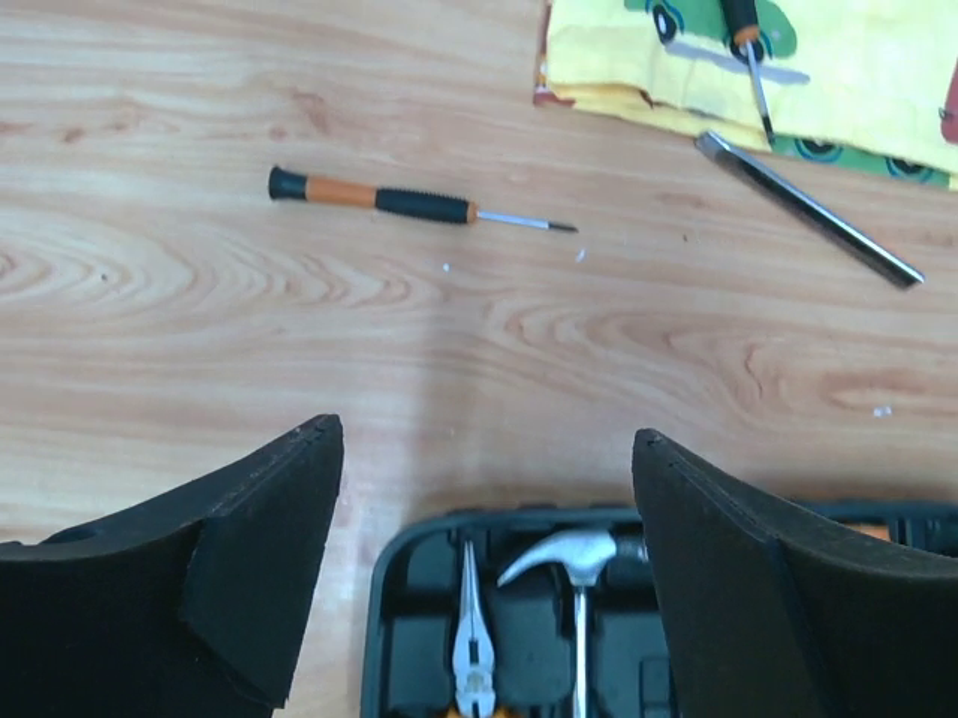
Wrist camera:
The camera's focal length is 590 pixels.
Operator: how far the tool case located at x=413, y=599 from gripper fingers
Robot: 0.135 m away.
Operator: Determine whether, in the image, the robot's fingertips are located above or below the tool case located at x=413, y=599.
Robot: The robot's fingertips appear above the tool case located at x=413, y=599 in the image.
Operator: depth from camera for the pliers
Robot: It's about 0.244 m away.
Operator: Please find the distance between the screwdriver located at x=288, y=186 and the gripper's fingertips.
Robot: About 0.176 m straight-line.
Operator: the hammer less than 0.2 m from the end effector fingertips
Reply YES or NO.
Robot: YES
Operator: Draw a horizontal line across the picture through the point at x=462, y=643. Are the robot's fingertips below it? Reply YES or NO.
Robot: NO.
